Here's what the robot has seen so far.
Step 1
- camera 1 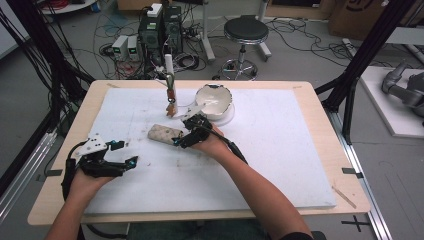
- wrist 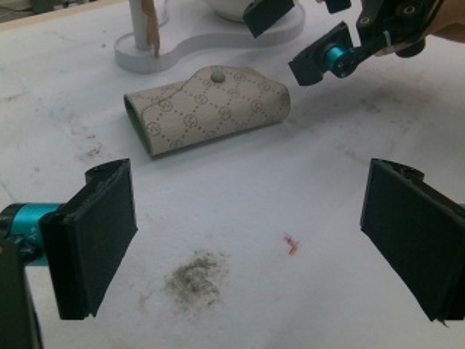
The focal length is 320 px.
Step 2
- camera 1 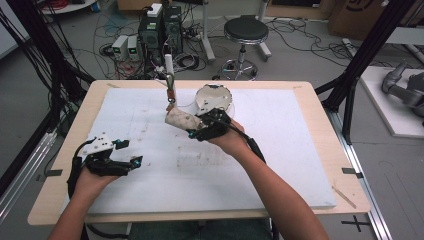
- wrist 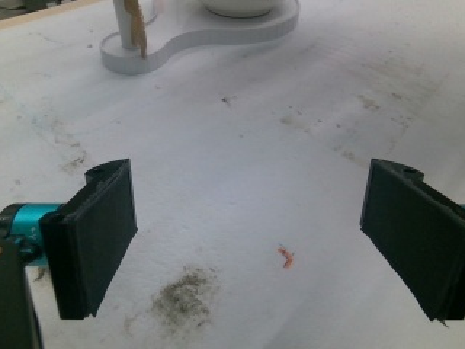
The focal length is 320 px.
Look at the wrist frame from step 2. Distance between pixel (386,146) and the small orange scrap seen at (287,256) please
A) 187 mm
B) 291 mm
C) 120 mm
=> C
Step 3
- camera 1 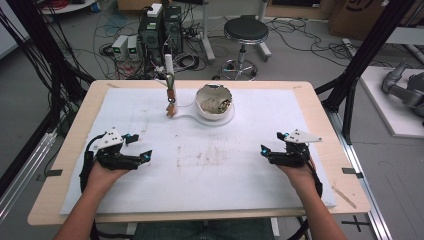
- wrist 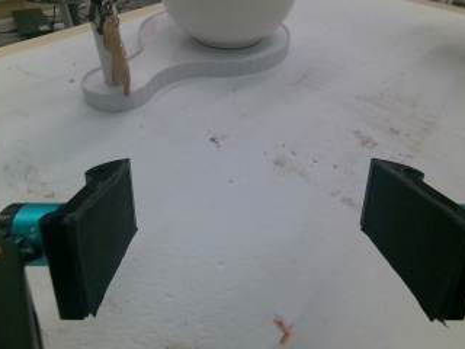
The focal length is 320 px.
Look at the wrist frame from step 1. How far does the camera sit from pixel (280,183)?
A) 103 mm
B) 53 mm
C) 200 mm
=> C
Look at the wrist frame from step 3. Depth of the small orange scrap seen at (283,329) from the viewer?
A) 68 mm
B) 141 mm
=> B
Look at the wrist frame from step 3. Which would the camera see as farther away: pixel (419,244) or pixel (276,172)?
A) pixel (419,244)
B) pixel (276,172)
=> B
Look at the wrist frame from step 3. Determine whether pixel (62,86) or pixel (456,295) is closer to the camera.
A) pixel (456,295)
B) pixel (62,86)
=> A
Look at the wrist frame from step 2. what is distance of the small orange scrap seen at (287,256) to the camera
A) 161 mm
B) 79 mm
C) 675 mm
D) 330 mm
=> A
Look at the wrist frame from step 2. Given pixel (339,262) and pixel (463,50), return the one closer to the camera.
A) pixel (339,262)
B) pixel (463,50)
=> A
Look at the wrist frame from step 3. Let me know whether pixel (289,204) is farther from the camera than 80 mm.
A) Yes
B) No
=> A
